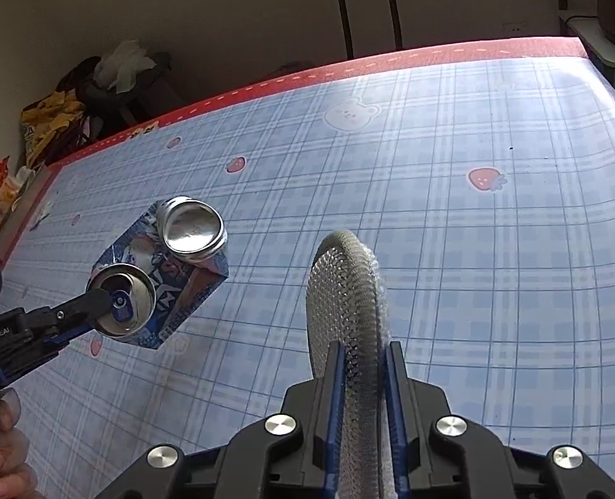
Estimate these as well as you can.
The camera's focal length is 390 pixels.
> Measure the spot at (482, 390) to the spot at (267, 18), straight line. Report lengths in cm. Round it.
Straight line: 131 centimetres.
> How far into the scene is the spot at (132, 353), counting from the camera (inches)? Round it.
Approximately 13 inches.
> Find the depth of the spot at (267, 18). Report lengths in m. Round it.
I'd say 1.14 metres.
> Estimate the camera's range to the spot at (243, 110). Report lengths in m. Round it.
I'd estimate 0.51 metres.
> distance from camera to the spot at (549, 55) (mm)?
That's 321 millimetres.
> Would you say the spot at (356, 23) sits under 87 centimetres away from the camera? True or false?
false
